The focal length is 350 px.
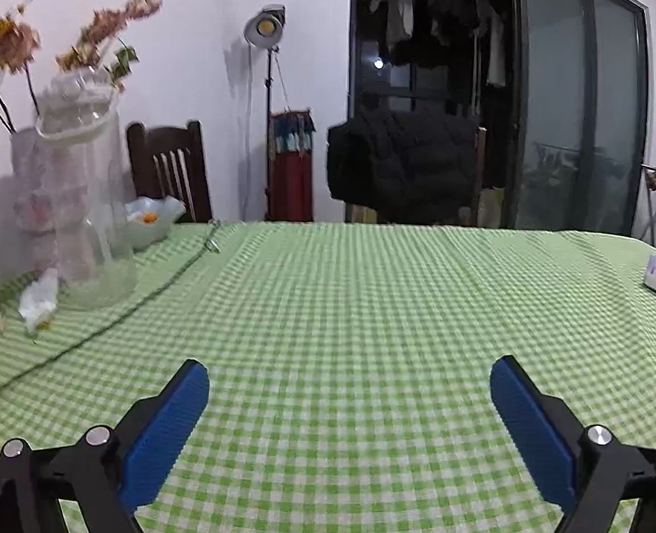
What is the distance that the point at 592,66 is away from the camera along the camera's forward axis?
158.8 cm

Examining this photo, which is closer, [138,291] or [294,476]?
[294,476]

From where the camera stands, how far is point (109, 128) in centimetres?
32.1

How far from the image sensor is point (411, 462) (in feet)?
0.654

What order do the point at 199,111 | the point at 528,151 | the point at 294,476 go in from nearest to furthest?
the point at 294,476
the point at 199,111
the point at 528,151

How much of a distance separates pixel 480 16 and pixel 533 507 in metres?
3.272

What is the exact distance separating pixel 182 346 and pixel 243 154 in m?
1.553

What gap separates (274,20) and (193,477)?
1.730 meters

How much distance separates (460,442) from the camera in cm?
21.1

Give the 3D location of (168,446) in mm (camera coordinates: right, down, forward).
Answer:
(-44, 49, 80)

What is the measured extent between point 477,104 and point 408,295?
3.187 meters

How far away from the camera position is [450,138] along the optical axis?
3.408 feet

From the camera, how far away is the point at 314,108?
1693mm

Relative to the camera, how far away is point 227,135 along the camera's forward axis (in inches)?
61.20

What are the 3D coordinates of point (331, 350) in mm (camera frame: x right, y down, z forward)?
(3, 78, 318)

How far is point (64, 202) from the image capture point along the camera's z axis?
12.46 inches

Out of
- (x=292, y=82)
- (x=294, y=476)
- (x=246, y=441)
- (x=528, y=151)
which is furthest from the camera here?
(x=528, y=151)

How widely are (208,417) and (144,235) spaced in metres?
0.400

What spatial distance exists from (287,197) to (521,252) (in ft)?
4.131

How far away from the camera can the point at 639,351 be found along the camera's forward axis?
27.1cm

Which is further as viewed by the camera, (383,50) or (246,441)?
(383,50)

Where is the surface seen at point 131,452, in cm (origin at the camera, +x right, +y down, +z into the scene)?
(-4.6, 4.3, 6.4)

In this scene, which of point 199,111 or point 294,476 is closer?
point 294,476
